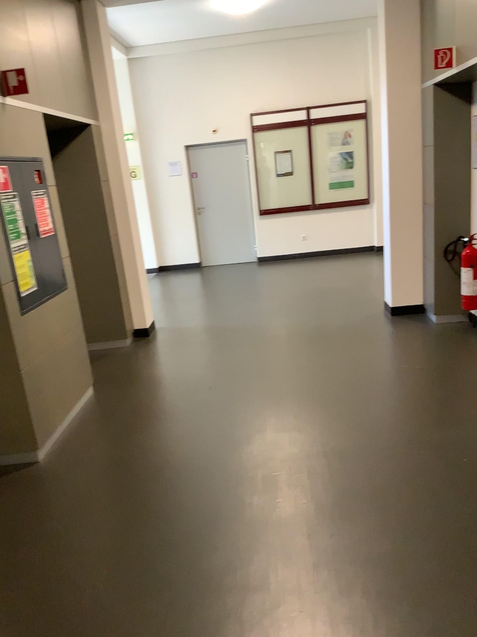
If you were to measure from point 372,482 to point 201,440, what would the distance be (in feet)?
3.50

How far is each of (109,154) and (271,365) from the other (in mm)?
2438

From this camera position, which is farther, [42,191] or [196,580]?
[42,191]

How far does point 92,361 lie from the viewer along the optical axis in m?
4.80

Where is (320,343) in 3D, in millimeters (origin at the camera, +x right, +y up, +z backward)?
(740, -284, -4707)

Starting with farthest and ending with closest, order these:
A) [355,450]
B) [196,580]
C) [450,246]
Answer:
[450,246] > [355,450] > [196,580]

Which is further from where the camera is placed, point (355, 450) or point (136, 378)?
point (136, 378)

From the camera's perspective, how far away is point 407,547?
2.18 metres

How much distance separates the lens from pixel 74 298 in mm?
4051

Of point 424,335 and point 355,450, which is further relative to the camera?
point 424,335

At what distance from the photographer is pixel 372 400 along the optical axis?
3510mm

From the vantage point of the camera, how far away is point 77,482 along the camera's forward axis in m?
2.90

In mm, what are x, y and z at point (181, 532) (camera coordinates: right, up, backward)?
(-255, -1004, -2404)

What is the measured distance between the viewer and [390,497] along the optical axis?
250cm

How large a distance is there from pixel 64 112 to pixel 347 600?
3.85m

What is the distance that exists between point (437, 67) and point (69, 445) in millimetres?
3723

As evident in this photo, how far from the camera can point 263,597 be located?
2010 mm

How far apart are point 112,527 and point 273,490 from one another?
2.62 feet

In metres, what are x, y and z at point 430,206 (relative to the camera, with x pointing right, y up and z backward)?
(1.69, 0.92, -4.65)

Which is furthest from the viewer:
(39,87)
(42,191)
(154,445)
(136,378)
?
(136,378)

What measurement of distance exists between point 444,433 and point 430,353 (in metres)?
1.28

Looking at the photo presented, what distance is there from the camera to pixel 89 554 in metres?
2.33

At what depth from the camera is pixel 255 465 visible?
2.89m
